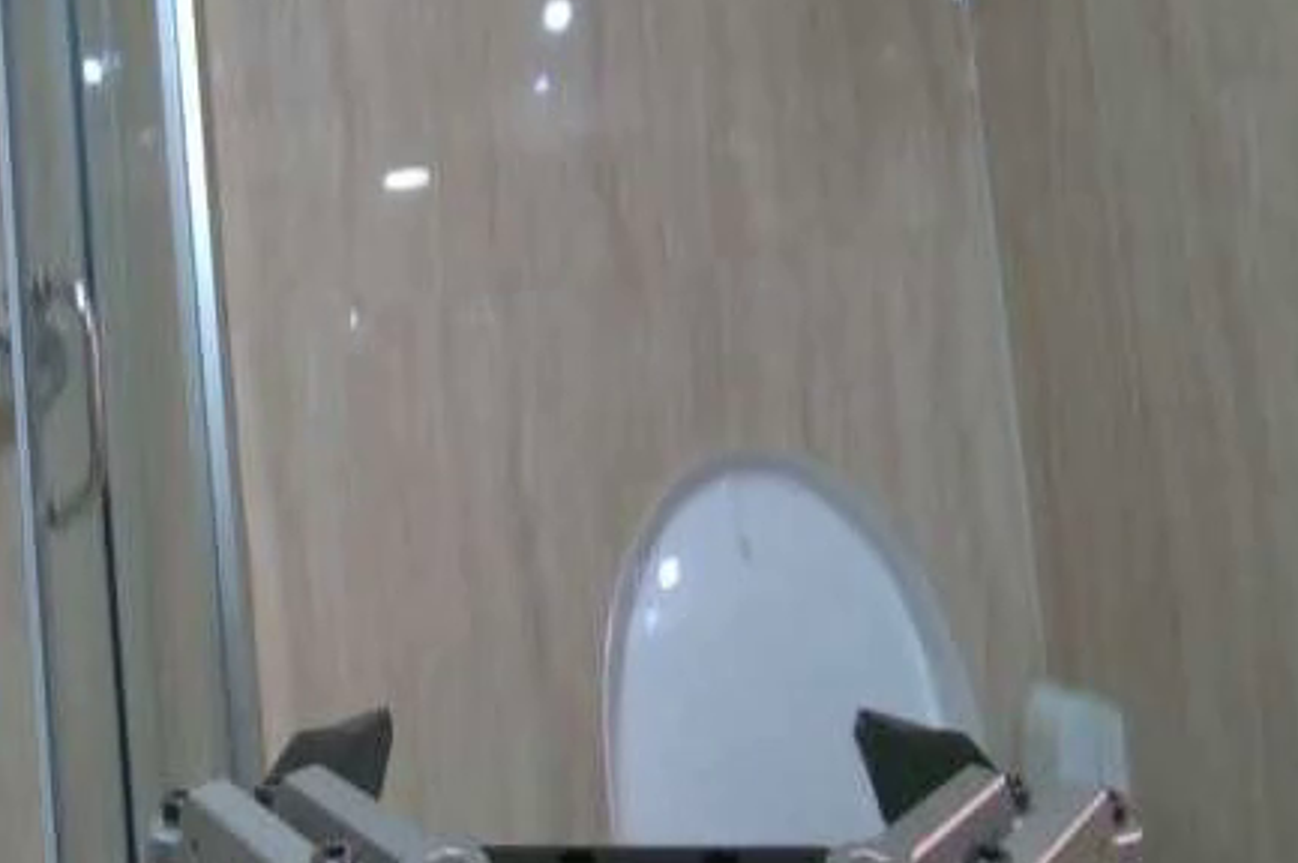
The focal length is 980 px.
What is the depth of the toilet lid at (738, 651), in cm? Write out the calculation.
Physical size ≈ 36.1 cm
Edge pixels: (607, 651), (951, 651)
Size in pixels = 951 − 607 = 344 px
Depth = focal length × physical size ÷ size in pixels = 980 × 36.1 ÷ 344 = 102.8 cm
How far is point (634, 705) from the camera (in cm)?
99.7
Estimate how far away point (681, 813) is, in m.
0.978
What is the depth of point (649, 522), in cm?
104.5
